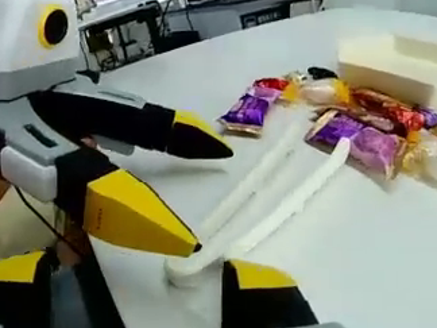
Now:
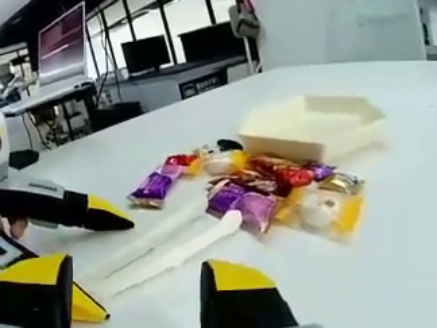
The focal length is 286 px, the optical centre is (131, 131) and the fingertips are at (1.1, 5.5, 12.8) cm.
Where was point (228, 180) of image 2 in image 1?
[337, 111]
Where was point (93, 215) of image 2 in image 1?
[181, 134]
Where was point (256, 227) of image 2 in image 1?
[381, 170]
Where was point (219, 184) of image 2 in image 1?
[326, 114]
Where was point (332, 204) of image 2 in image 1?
out of view
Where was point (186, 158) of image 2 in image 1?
[279, 83]
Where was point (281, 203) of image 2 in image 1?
[405, 145]
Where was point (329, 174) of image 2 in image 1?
out of view
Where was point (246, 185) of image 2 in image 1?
[359, 119]
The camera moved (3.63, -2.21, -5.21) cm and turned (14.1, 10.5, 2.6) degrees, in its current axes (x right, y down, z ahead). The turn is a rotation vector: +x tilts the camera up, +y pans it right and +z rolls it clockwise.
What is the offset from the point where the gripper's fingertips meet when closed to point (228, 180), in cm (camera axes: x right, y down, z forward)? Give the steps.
Match in image 1: (337, 111)
Lens distortion: too large to triangulate
Depth ~ 26.7 cm
Right of the camera ~ 9.5 cm
Down from the camera ~ 4.8 cm
Offset = (right, down, depth) - fingertips = (9.5, 4.8, 26.7) - (1.1, 5.5, 12.8) = (8.4, -0.7, 13.9) cm
Would the fingertips close on that exact spot? no
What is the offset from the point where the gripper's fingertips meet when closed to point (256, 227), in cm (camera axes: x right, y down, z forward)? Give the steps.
Match in image 1: (381, 170)
Lens distortion: too large to triangulate
Depth ~ 19.3 cm
Right of the camera ~ 9.5 cm
Down from the camera ~ 7.3 cm
Offset = (right, down, depth) - fingertips = (9.5, 7.3, 19.3) - (1.1, 5.5, 12.8) = (8.4, 1.8, 6.5) cm
Would the fingertips close on that exact spot? no
